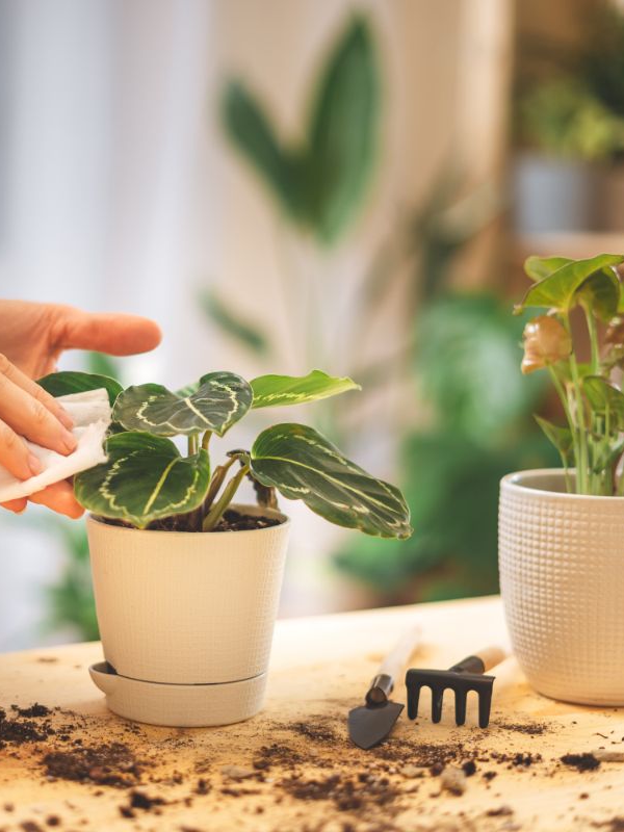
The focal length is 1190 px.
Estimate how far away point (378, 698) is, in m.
0.771
